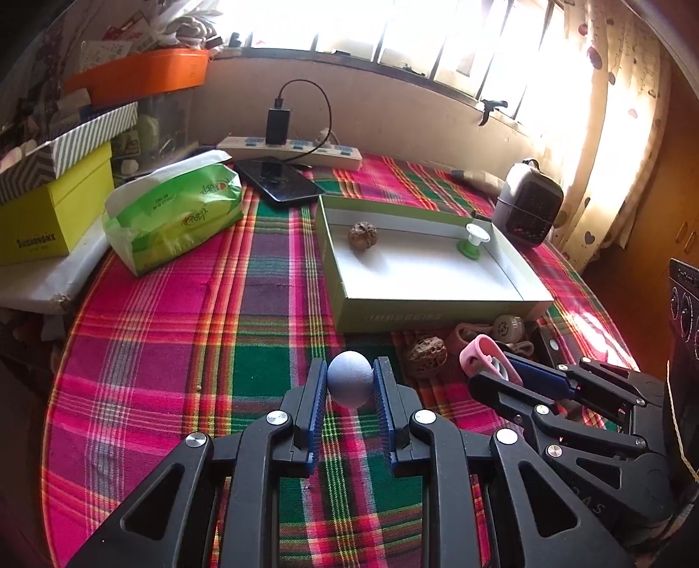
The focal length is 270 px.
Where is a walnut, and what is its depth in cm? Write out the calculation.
Pixel: (362, 235)
Endpoints: (348, 240), (377, 231)
Size in the image = sqrt((377 - 348)**2 + (240 - 231)**2) = 30 px
Real size ~ 2.8 cm
Distance from the camera = focal length * real size / size in the image = 270 * 2.8 / 30 = 25.2 cm
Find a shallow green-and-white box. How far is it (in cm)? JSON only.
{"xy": [413, 281], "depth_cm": 24.9}
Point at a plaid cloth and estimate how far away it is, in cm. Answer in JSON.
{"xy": [202, 344], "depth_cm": 15.8}
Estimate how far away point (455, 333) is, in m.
0.192
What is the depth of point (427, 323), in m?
0.201
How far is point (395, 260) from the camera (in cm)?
26.4
